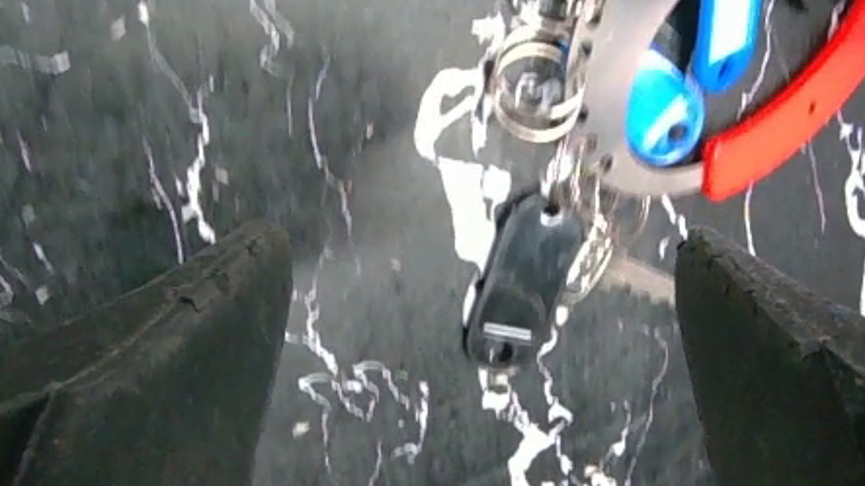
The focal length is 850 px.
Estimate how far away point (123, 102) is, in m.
0.165
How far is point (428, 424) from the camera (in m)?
0.214
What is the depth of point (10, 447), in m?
0.064
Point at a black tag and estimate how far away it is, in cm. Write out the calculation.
Pixel: (539, 231)
Edges: (489, 366), (549, 207)
Apparent size = sqrt((549 - 489)**2 + (366 - 207)**2) = 170 px
Actual size ~ 4.4 cm
Distance from the camera = focal length * actual size / apparent size = 850 * 4.4 / 170 = 22.0 cm
